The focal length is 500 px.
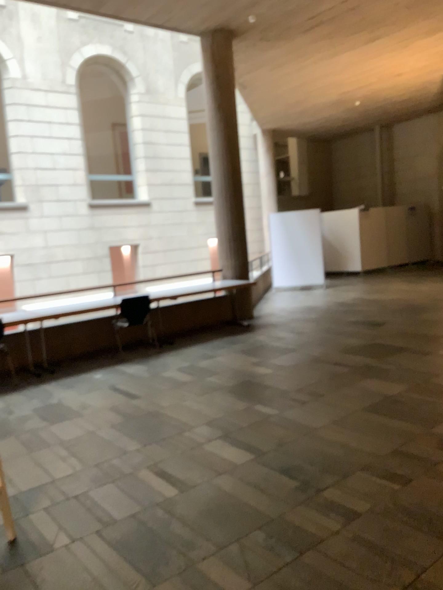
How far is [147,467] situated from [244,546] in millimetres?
1117

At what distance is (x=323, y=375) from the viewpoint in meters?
4.95

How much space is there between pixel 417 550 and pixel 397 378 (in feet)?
8.42

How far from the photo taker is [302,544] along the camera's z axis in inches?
93.0

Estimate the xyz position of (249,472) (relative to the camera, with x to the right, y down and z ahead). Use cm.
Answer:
(17, 113, 313)

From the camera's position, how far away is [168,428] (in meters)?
3.97

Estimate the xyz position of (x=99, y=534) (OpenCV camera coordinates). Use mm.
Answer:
(-641, 1258, 2594)

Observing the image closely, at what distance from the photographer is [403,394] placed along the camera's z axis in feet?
14.0

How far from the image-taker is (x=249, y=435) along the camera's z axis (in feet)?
12.1

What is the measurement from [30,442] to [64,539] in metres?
1.51

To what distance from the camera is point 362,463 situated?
312 cm

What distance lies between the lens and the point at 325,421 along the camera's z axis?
3832 mm

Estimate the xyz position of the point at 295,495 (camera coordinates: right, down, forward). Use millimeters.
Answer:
(411, 1140, 2807)

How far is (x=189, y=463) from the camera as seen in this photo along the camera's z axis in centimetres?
333

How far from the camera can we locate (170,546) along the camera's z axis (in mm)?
2434
